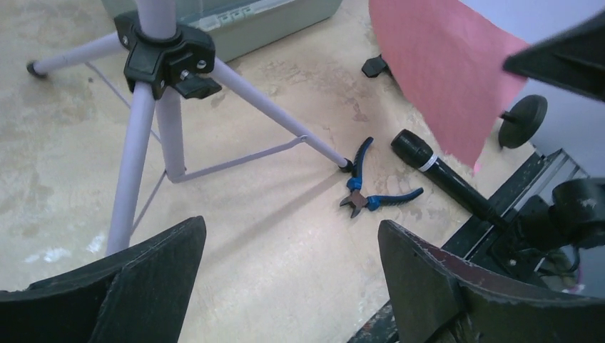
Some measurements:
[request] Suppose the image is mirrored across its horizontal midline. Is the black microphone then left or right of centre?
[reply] right
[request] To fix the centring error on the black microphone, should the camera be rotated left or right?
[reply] right
